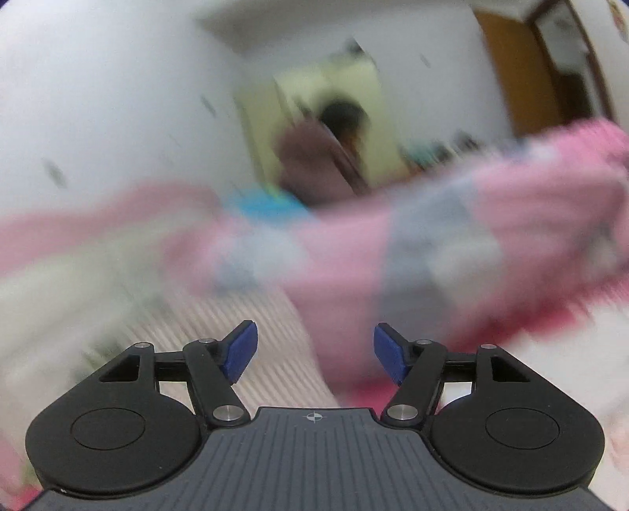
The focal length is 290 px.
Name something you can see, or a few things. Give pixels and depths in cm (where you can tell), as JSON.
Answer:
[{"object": "garment", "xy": [524, 242], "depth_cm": 38.7}, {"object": "person", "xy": [326, 157], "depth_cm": 83.8}, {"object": "striped cream cloth", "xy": [197, 334]}, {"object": "pink quilt", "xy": [433, 252], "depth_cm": 40.9}, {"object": "brown door", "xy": [523, 67], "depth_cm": 151.0}]

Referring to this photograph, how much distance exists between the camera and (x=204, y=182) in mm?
1514

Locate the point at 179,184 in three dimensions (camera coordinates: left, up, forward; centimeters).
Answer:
(65.1, 35.2, 125.6)

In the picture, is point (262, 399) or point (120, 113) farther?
point (120, 113)

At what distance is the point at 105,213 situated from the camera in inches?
31.90

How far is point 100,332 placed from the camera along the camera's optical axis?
0.688 m

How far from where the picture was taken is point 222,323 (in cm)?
34.9

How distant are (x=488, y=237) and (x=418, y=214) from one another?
11.6cm

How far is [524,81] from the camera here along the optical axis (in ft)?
5.060

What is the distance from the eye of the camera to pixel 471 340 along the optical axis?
1.633 ft

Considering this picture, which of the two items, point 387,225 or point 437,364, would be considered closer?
point 437,364

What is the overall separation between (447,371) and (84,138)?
1253 mm

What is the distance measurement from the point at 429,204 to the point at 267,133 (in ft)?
6.355

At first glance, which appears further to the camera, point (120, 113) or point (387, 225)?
point (120, 113)

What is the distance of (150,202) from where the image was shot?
3.355 ft

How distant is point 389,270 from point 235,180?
1.660 m

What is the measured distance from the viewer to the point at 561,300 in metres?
0.465

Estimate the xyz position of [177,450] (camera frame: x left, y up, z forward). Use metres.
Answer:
(0.029, -0.039, 0.046)
